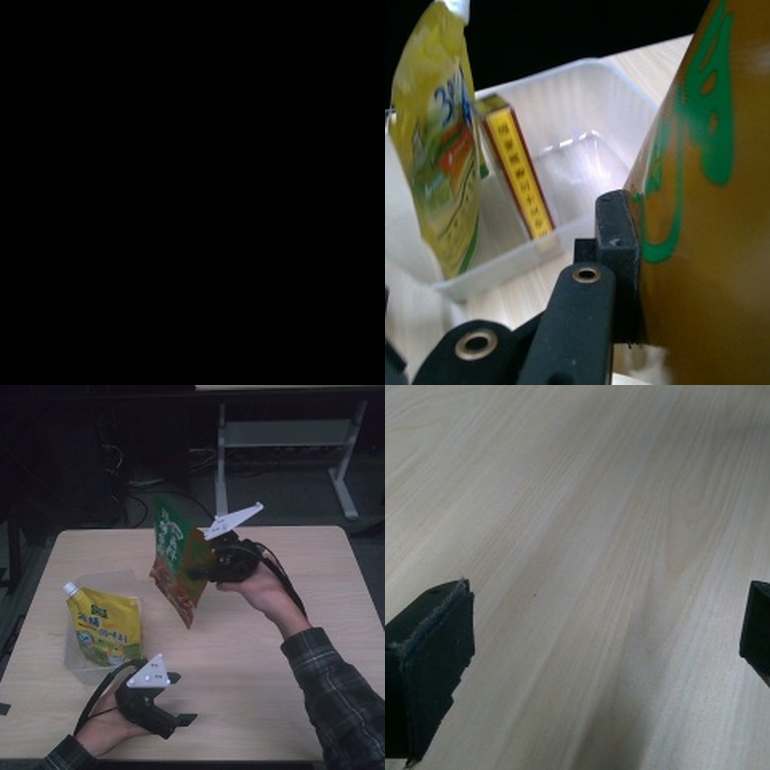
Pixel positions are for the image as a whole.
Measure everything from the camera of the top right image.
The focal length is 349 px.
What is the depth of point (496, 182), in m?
0.38
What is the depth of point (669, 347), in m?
0.07
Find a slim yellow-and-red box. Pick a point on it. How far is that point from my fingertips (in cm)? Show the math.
Where the fingertips would meet: at (618, 219), depth ≈ 11.2 cm
Slim yellow-and-red box: at (517, 165), depth ≈ 25.3 cm
Ahead = object depth - fingertip depth = 25.3 - 11.2 = 14.1 cm
Right of the fingertips ≈ -6.2 cm
Down from the fingertips ≈ -2.8 cm
Total distance = sqrt(ahead^2 + right^2 + down^2) = sqrt(14.1^2 + (-6.2)^2 + (-2.8)^2) = 15.7 cm
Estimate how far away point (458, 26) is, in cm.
21.6
